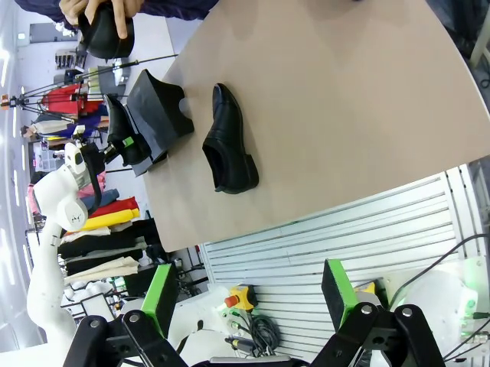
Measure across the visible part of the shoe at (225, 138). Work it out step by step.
Real size ≈ 9.2 cm
Edges: (203, 145), (242, 134)
Apparent size = √((242 - 203)² + (145 - 134)²) = 41 px
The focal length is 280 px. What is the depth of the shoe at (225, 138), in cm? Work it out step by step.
Distance from the camera = focal length × real size / apparent size = 280 × 9.2 / 41 = 62.8 cm
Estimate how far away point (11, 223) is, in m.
2.980
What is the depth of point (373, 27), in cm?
36.2
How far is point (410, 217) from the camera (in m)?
0.501
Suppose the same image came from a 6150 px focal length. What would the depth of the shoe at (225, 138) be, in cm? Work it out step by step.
Distance from the camera = focal length × real size / apparent size = 6150 × 9.2 / 41 = 1380.0 cm
